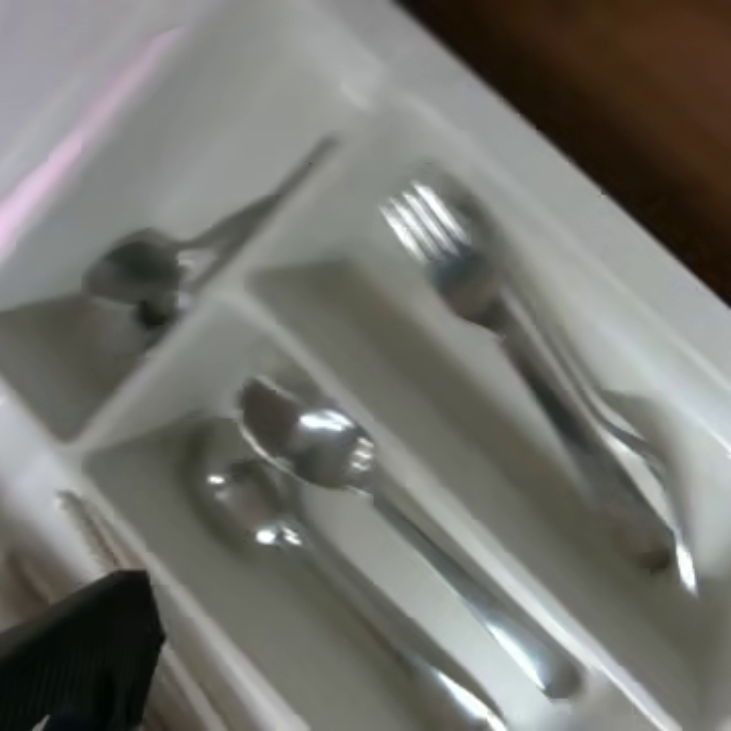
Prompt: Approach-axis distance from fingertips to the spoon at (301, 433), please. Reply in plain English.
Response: 6.9 inches ahead.

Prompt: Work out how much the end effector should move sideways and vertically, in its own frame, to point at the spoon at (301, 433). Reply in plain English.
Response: Go 2.8 inches left and 2.9 inches down.

